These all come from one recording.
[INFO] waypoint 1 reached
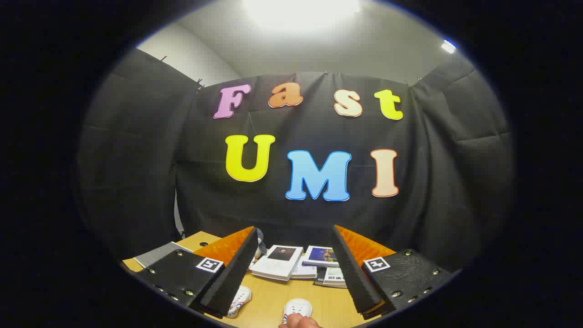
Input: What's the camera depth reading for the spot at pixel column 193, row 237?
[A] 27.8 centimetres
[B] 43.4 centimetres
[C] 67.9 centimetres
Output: C
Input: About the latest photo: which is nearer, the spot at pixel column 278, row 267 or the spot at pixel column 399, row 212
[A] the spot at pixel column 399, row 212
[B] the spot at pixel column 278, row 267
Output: B
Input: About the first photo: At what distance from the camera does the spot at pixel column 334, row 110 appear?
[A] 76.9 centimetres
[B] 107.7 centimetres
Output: A
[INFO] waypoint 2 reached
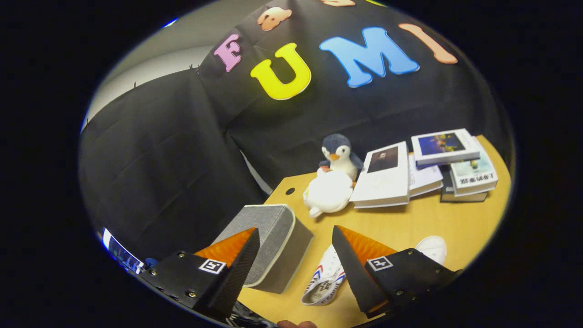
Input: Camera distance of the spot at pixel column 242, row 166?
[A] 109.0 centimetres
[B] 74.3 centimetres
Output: A
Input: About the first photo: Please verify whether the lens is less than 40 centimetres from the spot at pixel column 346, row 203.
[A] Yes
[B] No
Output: B
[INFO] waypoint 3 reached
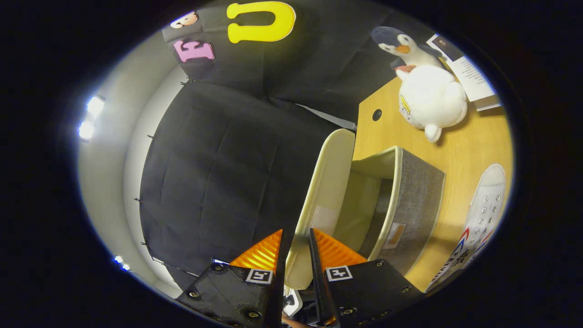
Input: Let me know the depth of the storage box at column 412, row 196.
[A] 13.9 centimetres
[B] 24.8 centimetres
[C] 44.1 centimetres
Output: A
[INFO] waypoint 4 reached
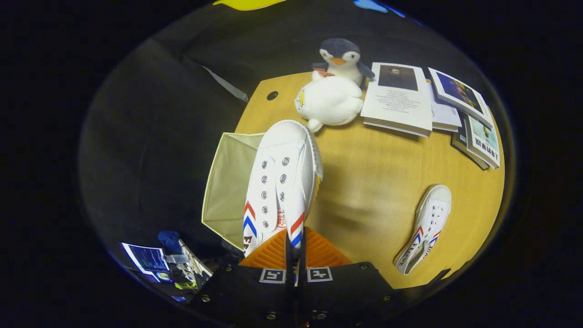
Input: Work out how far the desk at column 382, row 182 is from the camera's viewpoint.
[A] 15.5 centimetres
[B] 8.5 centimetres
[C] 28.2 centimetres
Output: C
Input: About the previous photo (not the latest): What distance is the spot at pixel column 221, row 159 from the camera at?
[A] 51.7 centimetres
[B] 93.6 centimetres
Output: B
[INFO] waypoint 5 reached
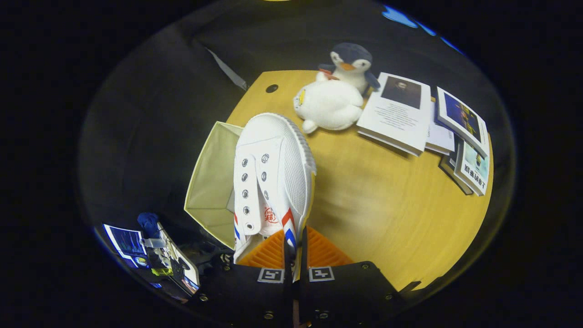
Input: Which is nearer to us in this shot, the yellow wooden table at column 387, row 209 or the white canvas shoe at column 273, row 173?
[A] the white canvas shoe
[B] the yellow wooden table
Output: A
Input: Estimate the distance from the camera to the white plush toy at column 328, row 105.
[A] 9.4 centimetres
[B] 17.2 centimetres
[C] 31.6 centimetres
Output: C
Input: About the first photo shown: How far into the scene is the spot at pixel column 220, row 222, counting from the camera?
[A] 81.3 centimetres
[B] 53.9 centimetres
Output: A
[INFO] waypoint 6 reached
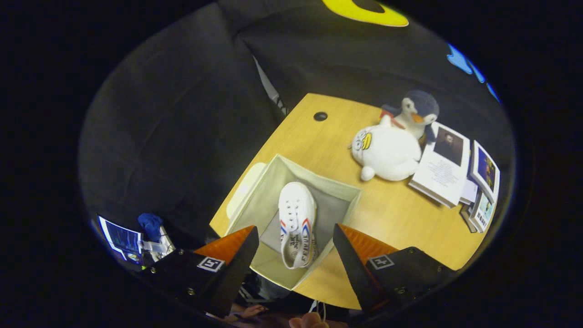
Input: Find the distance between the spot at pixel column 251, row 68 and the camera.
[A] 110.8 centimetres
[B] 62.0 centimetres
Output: B
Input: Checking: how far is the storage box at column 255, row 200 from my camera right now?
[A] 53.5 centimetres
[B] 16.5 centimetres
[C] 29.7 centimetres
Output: C
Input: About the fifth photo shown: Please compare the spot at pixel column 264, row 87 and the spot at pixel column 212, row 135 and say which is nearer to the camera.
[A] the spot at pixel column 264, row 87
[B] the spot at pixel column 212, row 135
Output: B
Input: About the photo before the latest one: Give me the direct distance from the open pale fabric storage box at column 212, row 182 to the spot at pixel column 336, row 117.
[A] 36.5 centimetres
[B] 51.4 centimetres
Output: A
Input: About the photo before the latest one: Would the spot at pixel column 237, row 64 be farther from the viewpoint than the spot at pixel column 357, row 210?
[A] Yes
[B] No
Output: A
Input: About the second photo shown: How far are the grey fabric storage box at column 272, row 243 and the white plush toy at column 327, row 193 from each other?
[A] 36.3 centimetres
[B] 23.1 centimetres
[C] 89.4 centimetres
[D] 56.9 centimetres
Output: B
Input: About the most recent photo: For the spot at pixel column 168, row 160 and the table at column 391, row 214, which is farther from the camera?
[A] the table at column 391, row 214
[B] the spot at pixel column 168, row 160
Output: B
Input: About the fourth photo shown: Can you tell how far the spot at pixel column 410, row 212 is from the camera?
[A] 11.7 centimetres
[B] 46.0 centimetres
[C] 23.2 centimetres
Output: C
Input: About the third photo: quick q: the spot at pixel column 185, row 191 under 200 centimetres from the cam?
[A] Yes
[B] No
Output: A
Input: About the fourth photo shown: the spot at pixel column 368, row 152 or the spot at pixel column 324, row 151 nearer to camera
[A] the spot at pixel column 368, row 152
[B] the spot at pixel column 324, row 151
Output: A
